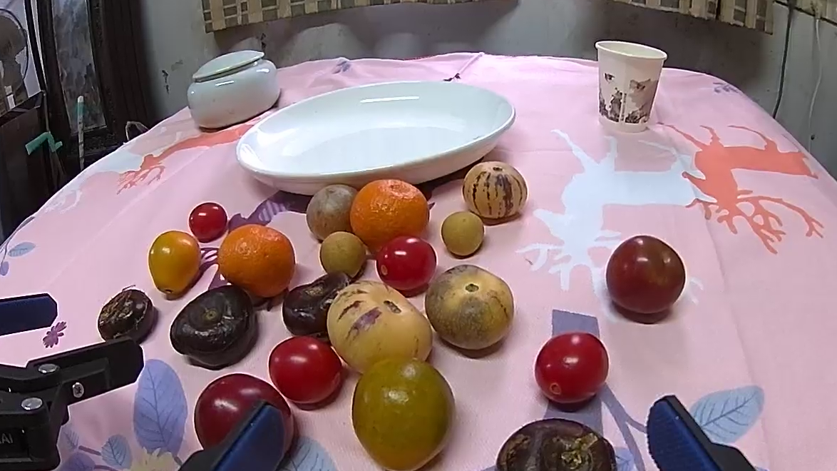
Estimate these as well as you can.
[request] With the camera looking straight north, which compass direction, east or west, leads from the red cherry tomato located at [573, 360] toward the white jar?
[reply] west
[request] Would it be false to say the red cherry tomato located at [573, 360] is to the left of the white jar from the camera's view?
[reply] yes
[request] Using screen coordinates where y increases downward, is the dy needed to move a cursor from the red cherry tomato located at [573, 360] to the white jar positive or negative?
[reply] negative
